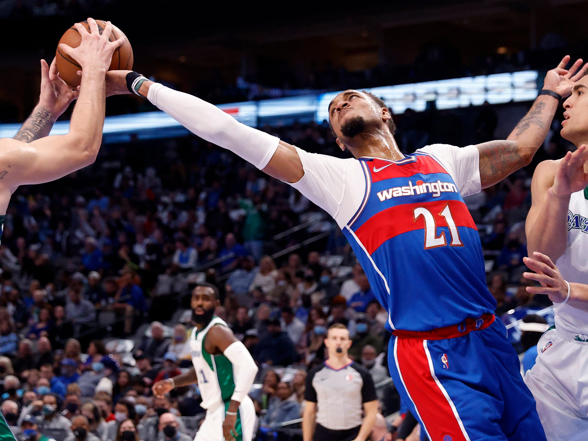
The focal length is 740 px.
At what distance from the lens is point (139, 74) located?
3917 mm

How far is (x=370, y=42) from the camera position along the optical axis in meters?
26.7

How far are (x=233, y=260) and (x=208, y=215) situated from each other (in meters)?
2.34

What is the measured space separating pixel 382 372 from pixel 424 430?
22.2 ft

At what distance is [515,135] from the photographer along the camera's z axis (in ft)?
14.1

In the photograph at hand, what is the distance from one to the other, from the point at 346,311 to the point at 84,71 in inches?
332

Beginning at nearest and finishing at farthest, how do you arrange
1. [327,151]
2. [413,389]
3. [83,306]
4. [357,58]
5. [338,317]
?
[413,389] → [338,317] → [83,306] → [327,151] → [357,58]

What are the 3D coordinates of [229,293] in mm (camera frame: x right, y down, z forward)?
(-1225, 1381, 14100)

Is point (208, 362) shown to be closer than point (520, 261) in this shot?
Yes

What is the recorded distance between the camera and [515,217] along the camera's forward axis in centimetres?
1393

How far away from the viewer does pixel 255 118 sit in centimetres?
2246

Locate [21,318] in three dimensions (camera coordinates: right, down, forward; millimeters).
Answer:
(-5961, 2136, 16306)

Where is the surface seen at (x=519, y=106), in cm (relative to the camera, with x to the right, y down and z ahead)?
(553, -279, 1803)

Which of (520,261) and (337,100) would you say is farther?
(520,261)

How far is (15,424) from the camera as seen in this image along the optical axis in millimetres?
11299

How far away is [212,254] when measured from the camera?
17.0 m

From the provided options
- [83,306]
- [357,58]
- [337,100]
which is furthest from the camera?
[357,58]

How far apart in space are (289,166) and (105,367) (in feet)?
32.9

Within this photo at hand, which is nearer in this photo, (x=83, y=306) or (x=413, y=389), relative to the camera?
(x=413, y=389)

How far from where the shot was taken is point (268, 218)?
17.5 m

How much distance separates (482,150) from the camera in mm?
4092

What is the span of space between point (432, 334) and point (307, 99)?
1870cm

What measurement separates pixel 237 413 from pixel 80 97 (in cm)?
413
